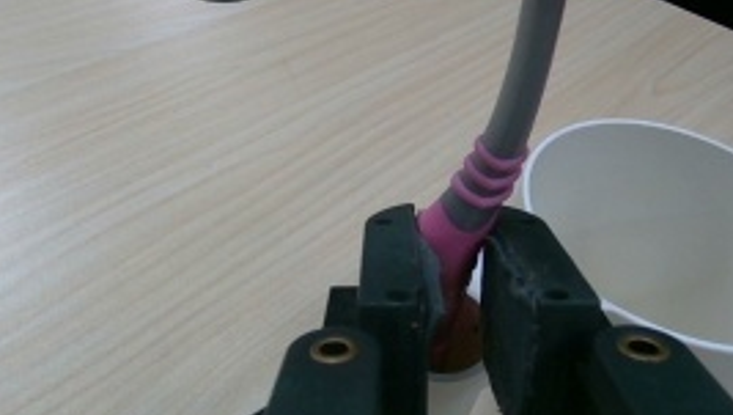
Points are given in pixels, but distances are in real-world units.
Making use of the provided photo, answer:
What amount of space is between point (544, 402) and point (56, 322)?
0.643ft

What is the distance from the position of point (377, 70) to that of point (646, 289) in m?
0.210

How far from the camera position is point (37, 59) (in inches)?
13.16

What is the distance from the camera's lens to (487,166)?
0.279ft

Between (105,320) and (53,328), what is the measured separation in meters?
0.017

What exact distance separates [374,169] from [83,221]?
0.128m

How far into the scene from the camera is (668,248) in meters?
0.178

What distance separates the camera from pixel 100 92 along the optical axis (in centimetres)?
31.7

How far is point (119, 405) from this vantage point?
19.8 centimetres

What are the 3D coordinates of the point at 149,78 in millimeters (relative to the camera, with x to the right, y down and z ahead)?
(-116, -70, 329)

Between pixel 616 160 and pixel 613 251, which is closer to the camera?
pixel 616 160

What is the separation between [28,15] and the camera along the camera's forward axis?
0.367m

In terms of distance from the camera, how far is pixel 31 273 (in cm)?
23.3

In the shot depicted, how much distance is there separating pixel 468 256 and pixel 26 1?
385 mm

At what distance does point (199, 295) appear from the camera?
0.755ft

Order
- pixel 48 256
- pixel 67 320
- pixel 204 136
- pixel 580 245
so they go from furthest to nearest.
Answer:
pixel 204 136, pixel 48 256, pixel 67 320, pixel 580 245

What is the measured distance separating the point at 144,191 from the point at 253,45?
131 millimetres

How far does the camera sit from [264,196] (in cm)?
27.0

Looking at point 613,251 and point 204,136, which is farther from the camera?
point 204,136

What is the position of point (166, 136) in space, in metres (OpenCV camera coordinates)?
(-0.097, -0.035, 0.295)

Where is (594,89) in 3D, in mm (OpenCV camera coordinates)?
(136, -71, 348)

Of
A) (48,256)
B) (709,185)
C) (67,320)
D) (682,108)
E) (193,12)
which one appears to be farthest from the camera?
(193,12)
